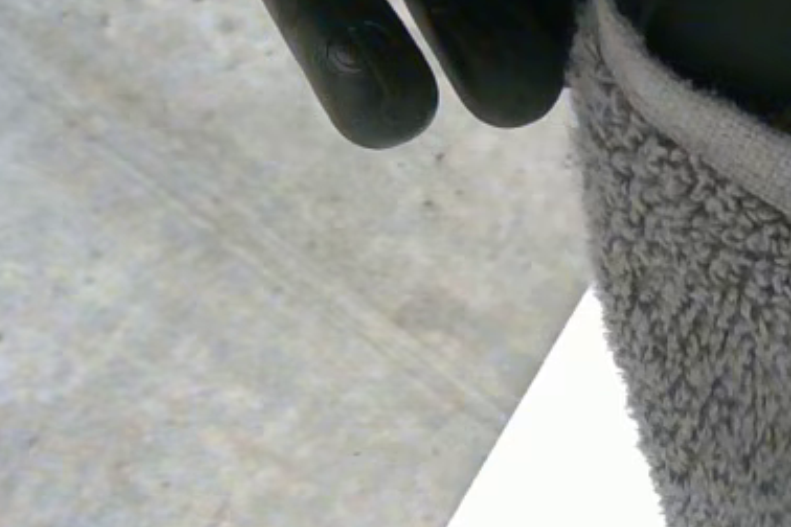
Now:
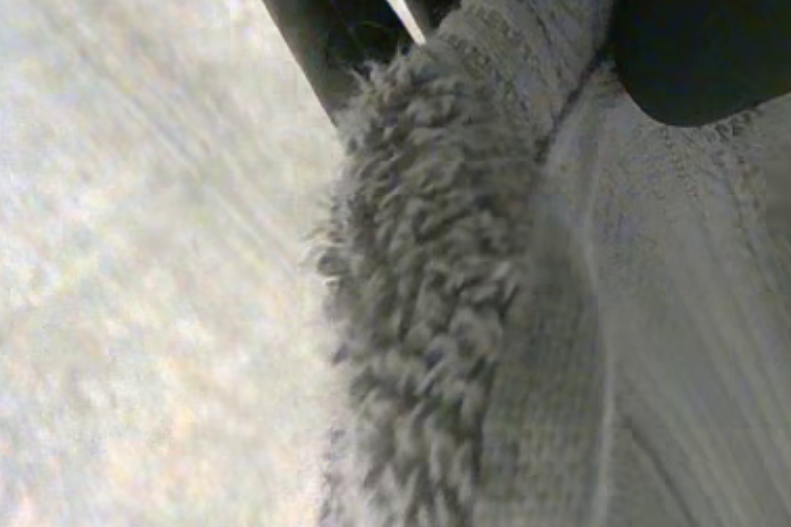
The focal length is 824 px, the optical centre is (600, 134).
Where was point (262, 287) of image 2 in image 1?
[301, 338]
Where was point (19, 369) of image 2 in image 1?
[59, 468]
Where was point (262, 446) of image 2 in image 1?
[329, 504]
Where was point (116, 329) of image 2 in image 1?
[154, 409]
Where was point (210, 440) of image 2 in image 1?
[272, 507]
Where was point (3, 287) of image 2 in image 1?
[25, 384]
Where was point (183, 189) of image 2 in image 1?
[200, 248]
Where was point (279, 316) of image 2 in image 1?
[323, 365]
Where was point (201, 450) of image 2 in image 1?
[265, 519]
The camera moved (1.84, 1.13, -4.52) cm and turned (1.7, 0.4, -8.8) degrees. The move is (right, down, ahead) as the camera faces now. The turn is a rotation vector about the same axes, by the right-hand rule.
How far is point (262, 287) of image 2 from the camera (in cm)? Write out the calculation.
In image 1: (301, 338)
Lens distortion: small
Without the rotation = (301, 338) rotated by (-1.7, -0.4, 8.8) degrees = (262, 315)
Parallax in y = 315 - 287 = 28 px
Pixels from centre = 315 - 134 = 181 px
Depth = (focal length * move down - pixels from centre * move ahead) / parallax = (824 * 1.13 - 181 * (-4.52)) / 28 = (931.12 - (-818.12)) / 28 = 1749.24 / 28 = 62.5 cm
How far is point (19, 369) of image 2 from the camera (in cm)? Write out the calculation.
In image 1: (59, 468)
Lens distortion: small
Without the rotation = (59, 468) rotated by (-1.7, -0.4, 8.8) degrees = (-3, 409)
Parallax in y = 409 - 369 = 40 px
Pixels from centre = 409 - 134 = 275 px
Depth = (focal length * move down - pixels from centre * move ahead) / parallax = (824 * 1.13 - 275 * (-4.52)) / 40 = (931.12 - (-1243)) / 40 = 2174.12 / 40 = 54.4 cm
